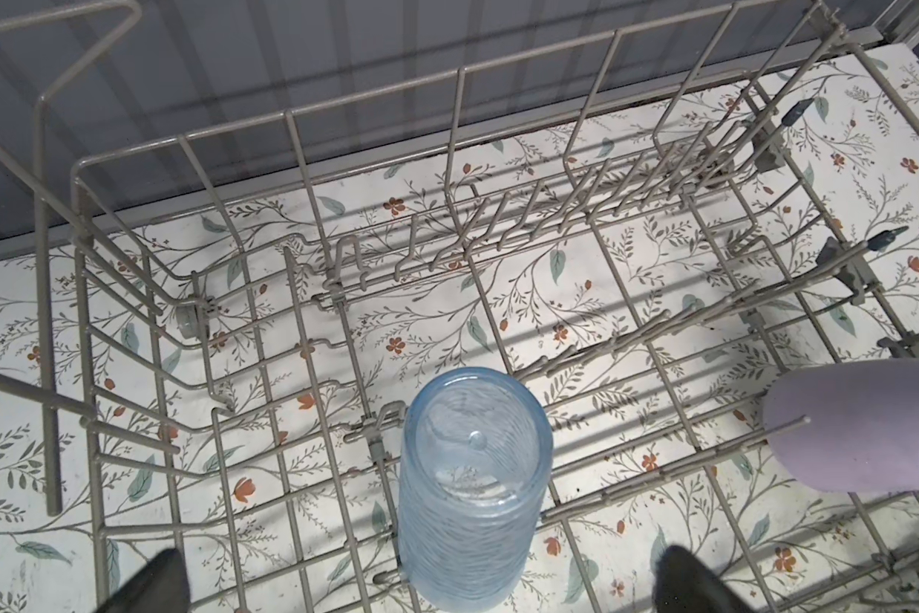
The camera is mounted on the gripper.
Input: How far are the tips of the gripper jaws from the lavender tumbler at (912, 424)?
a. 30.5 cm b. 17.0 cm
Output: a.
